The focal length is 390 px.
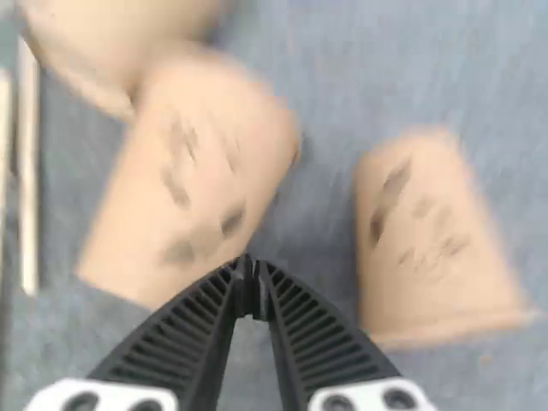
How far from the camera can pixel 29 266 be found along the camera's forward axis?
0.549ft

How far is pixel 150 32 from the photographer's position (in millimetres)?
160

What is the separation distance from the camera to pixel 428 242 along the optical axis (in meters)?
0.153

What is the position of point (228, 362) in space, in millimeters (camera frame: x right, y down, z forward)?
(-19, 73, 178)

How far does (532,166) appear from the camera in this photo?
0.855 feet

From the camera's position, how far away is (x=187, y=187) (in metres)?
0.139

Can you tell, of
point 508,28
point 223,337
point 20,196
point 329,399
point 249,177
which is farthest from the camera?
point 508,28

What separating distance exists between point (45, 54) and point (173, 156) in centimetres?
9.3

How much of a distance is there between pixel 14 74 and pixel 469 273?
223 millimetres

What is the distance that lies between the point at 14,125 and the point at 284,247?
0.144 m

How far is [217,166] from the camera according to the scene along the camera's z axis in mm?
141

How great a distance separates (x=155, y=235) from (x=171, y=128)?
0.127 ft

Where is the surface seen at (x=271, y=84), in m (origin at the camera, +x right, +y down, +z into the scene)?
(0.001, -0.070, 0.232)

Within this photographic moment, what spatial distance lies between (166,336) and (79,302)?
101mm

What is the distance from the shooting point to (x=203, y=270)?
14.2 centimetres

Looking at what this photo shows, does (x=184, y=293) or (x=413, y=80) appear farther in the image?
(x=413, y=80)

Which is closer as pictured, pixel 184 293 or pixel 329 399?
pixel 329 399

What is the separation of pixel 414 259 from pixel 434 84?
0.156 m

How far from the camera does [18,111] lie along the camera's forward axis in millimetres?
187

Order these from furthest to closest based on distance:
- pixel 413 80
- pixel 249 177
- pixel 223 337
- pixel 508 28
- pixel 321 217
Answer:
pixel 508 28, pixel 413 80, pixel 321 217, pixel 249 177, pixel 223 337

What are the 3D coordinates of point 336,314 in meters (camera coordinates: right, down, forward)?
(0.017, 0.028, 0.098)

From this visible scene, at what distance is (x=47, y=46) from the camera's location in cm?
16.6

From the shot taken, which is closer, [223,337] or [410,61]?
[223,337]
